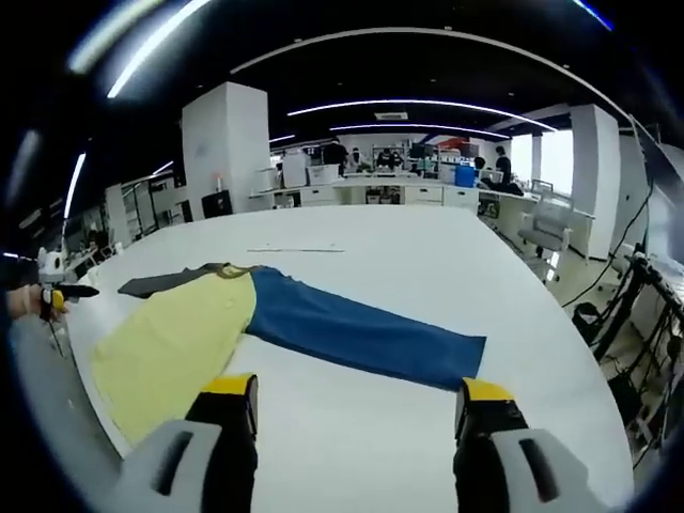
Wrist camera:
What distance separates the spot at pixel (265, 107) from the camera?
roughly 261.3 centimeters

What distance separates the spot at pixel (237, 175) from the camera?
roughly 244.0 centimeters

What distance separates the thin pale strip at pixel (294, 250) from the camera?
roughly 57.9 centimeters

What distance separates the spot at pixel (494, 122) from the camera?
roughly 438.4 centimeters

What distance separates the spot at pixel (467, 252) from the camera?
roughly 50.4 centimeters

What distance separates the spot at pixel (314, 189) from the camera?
roughly 231.8 centimeters

